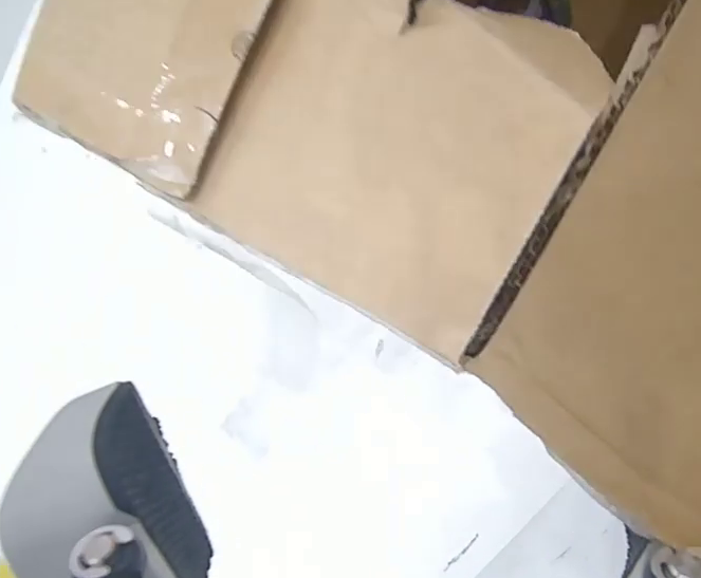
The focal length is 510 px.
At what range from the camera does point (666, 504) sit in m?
0.10

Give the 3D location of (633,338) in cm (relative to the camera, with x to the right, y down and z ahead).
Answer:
(6.9, 1.1, 11.7)

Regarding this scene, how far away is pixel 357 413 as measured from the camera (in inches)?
13.50

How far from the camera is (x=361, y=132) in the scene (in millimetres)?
175

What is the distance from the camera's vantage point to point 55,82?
0.24m

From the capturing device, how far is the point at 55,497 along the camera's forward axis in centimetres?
8.2

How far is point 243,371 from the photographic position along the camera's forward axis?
385 millimetres

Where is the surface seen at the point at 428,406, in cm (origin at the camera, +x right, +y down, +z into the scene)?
(5.1, 7.6, 32.2)

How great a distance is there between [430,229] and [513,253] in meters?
0.03

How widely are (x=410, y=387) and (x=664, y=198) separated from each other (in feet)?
0.74

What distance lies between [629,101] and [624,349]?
2.65 inches

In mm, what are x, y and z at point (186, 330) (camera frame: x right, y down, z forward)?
(-128, 33, 411)

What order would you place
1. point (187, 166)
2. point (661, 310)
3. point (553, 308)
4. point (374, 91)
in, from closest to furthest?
1. point (661, 310)
2. point (553, 308)
3. point (374, 91)
4. point (187, 166)

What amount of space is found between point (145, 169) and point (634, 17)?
0.27 m

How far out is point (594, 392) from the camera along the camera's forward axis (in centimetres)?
12.0

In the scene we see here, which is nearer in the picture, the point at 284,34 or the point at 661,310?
the point at 661,310

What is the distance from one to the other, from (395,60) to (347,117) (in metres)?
0.02

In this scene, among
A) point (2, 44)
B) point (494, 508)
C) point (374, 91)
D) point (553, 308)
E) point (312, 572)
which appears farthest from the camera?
point (2, 44)

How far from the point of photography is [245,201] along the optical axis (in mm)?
193

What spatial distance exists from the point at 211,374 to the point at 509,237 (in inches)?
11.89

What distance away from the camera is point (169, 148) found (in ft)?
0.69

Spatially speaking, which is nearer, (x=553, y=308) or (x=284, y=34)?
(x=553, y=308)
